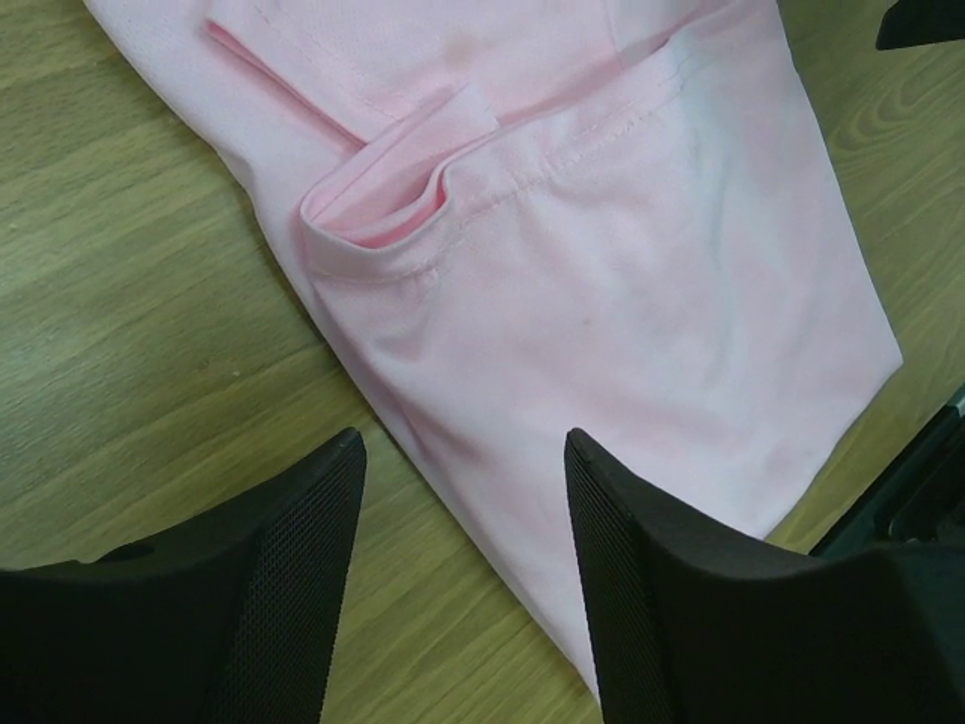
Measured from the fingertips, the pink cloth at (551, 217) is 91 mm away.
